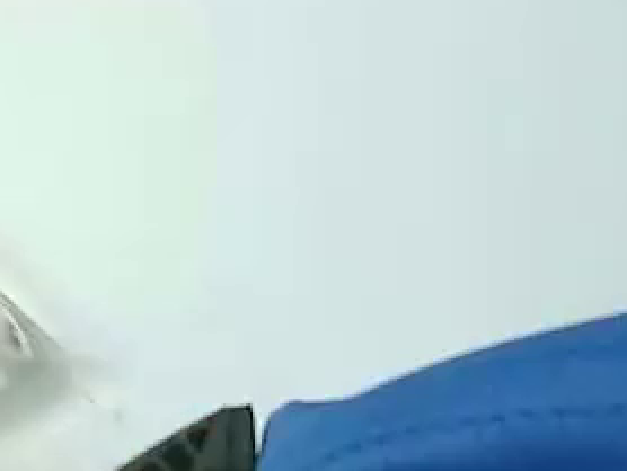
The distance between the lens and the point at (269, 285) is 56.4 centimetres.
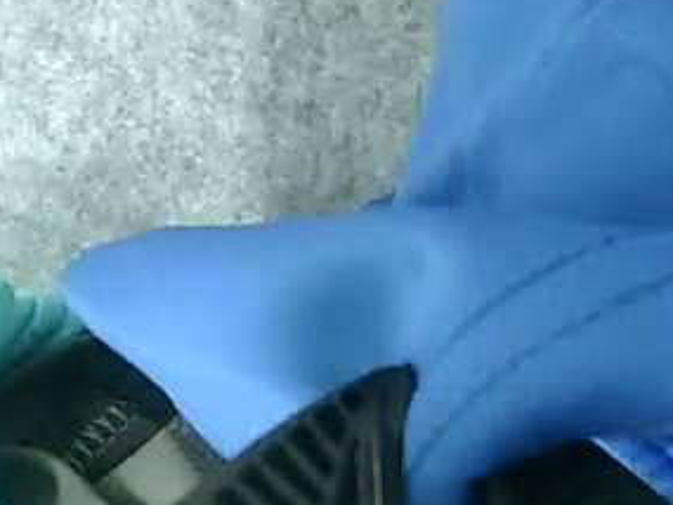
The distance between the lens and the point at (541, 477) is 11.0 centimetres.
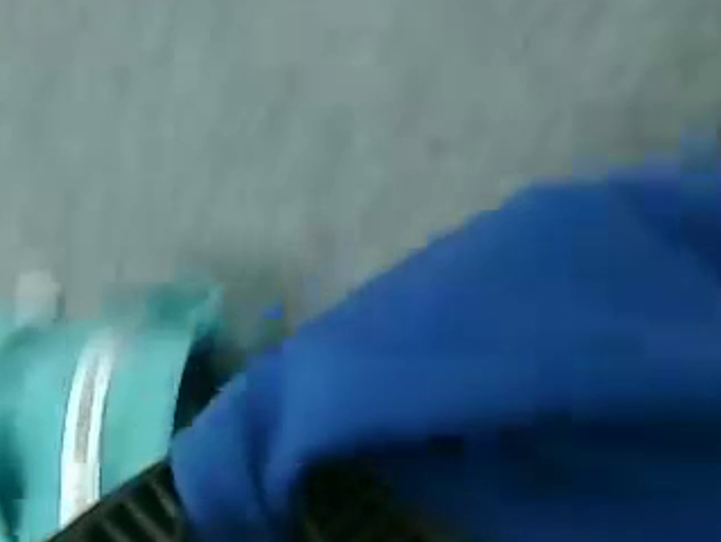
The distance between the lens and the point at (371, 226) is 34.4 centimetres.
